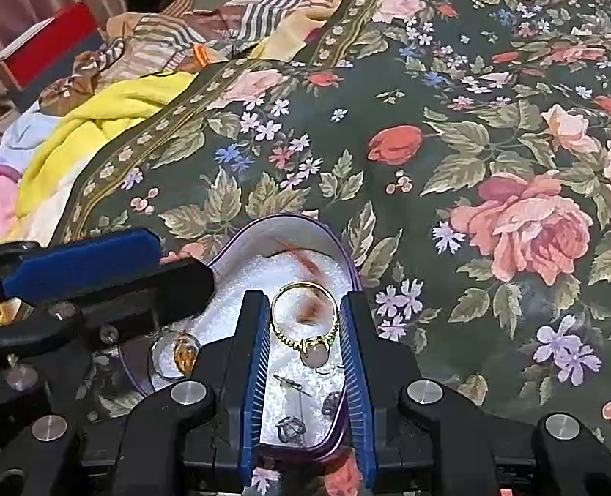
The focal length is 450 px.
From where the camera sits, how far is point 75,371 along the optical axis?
9.1 centimetres

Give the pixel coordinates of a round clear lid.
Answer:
(166,349)

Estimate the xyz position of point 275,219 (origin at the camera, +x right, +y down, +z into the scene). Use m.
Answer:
(-0.013, -0.012, 0.189)

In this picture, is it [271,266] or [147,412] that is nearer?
[147,412]

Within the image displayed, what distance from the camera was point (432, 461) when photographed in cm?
6.7

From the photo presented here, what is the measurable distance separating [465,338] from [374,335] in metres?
0.080

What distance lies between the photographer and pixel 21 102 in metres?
0.934

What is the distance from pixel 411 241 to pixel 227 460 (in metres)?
0.139

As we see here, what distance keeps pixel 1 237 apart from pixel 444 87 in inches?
20.14

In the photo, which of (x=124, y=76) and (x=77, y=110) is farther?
(x=124, y=76)

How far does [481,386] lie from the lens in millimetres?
156

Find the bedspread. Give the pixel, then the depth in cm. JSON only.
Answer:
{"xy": [568, 121], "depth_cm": 20.0}

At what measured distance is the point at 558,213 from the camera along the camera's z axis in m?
0.173

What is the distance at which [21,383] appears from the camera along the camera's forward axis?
0.073 meters

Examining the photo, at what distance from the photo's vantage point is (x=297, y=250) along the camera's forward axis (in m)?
0.189

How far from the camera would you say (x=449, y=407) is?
0.076 metres

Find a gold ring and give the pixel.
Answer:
(304,319)

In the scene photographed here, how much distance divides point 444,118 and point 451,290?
9.6cm

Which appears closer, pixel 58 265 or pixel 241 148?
pixel 58 265

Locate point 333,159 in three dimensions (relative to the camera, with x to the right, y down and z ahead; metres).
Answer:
(0.015, -0.046, 0.235)
